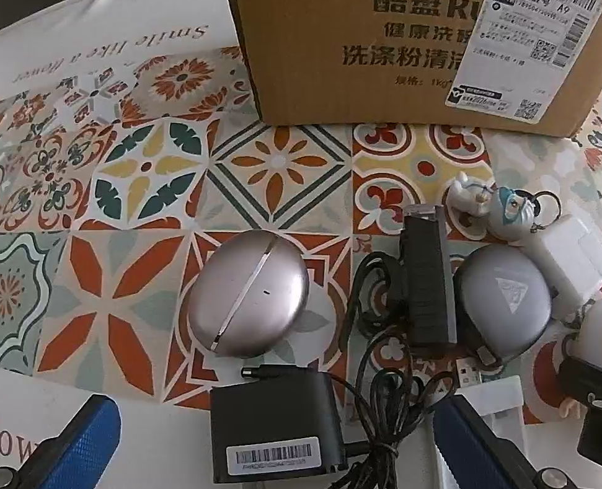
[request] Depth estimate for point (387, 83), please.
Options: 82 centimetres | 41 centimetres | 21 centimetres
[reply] 21 centimetres
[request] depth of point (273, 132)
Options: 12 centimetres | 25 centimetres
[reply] 25 centimetres
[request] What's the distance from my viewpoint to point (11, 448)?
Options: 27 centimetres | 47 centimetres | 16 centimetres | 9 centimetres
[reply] 16 centimetres
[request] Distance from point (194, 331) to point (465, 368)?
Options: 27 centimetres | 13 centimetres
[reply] 13 centimetres
